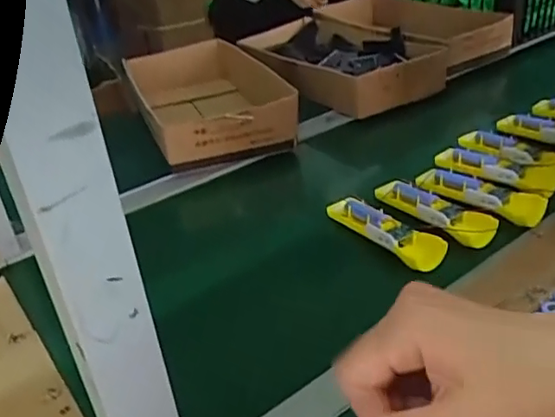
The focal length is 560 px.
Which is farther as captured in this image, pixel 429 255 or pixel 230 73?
pixel 230 73

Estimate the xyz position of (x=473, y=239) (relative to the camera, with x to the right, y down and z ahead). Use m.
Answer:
(0.218, 0.034, 0.628)

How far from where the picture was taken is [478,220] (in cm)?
63.8

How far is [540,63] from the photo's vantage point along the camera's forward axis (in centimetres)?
111.8

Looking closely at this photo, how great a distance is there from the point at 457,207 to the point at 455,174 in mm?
91

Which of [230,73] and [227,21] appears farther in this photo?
[227,21]

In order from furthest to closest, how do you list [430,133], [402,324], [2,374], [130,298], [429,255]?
[430,133]
[429,255]
[2,374]
[130,298]
[402,324]

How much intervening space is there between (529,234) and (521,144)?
0.572 ft

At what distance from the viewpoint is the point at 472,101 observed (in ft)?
3.420

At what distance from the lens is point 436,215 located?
655 mm

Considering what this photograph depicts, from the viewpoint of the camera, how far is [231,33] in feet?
4.390

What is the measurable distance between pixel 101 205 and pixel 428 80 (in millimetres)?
828

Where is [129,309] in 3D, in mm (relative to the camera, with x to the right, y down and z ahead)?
(-79, 54, 300)

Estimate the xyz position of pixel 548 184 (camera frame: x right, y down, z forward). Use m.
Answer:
(0.353, -0.031, 0.734)

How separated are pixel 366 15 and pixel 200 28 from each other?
797 mm

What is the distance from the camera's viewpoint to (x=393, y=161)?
969 millimetres

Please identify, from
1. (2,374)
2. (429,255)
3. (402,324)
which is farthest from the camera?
(429,255)

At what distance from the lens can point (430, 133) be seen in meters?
0.995

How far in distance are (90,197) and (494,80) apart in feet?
3.215

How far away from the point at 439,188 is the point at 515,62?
51.2 centimetres

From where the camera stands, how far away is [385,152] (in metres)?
0.957

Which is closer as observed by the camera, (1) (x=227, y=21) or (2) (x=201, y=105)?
(2) (x=201, y=105)

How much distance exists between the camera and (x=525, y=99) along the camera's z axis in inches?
44.68
